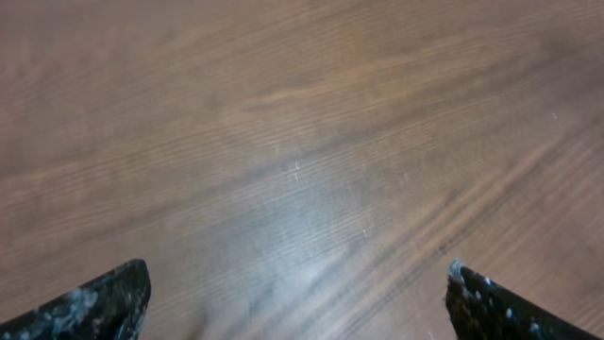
What's the distance from my viewpoint to point (120,196)? I need it in cm. Number only.

24.0

please estimate depth for point (567,227)
I need it in cm. Number only.

26.5

Between point (386,124) and point (211,267), which is further from where the shot was taken?

point (386,124)

Which of point (171,288) and point (109,72) is the camera farther from?

point (109,72)

Please report the distance between the lens and point (233,280). I need it in cm. Number only.

21.9

